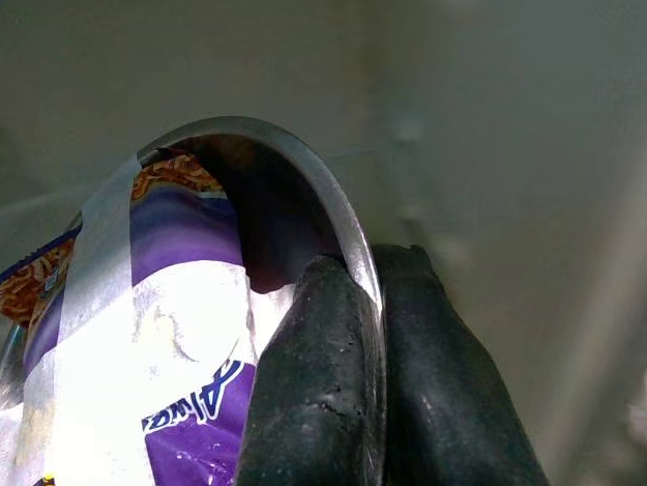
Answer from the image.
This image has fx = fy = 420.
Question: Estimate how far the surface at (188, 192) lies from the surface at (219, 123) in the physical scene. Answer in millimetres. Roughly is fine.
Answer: 24

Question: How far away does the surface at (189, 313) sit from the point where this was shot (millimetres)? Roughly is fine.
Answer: 105

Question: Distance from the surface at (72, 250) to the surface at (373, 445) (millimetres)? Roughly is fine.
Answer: 125

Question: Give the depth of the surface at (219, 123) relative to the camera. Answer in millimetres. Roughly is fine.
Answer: 131

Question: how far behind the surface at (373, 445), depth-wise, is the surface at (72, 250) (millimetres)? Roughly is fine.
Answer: 79

